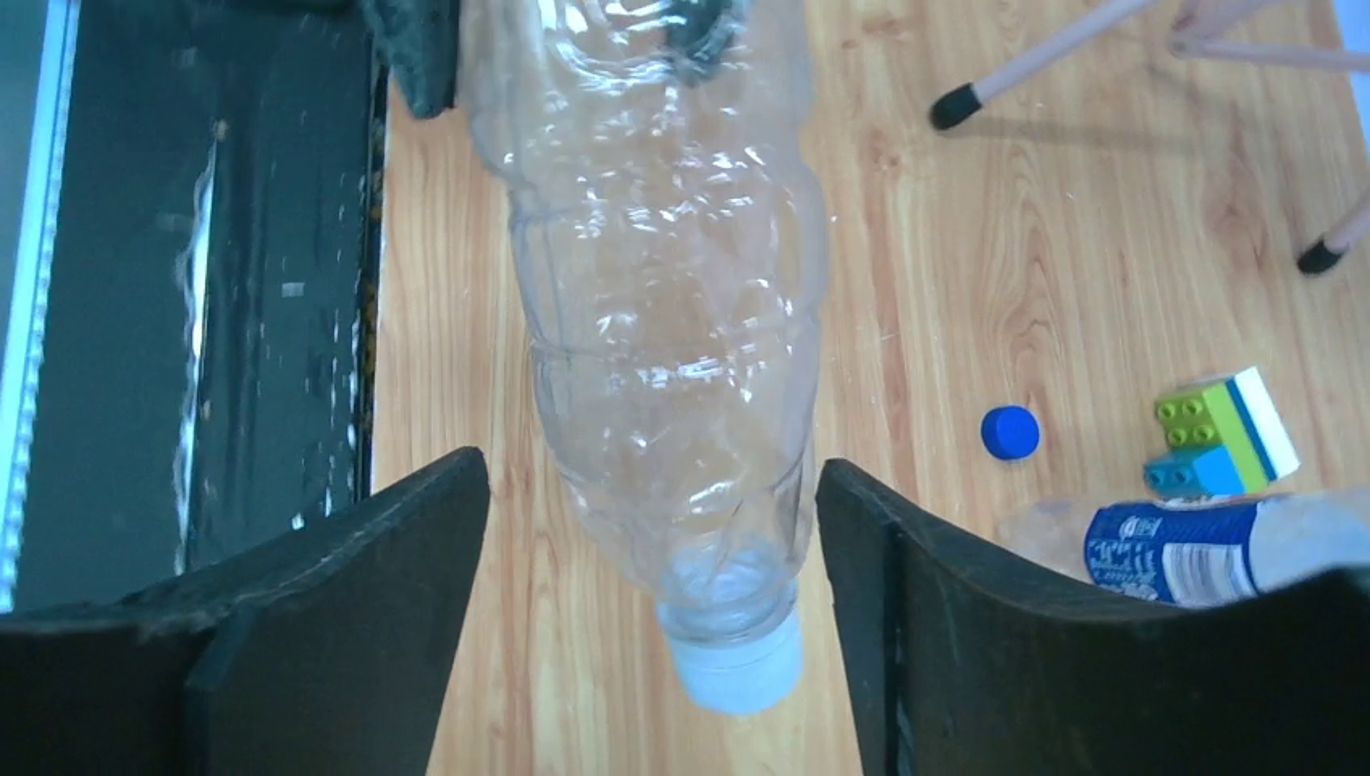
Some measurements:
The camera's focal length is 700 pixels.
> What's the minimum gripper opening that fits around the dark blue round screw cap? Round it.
roughly 0.03 meters
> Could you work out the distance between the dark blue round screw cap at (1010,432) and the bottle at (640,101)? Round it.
roughly 0.34 meters
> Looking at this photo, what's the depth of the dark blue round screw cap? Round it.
roughly 0.38 meters
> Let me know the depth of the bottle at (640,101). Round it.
roughly 0.10 meters
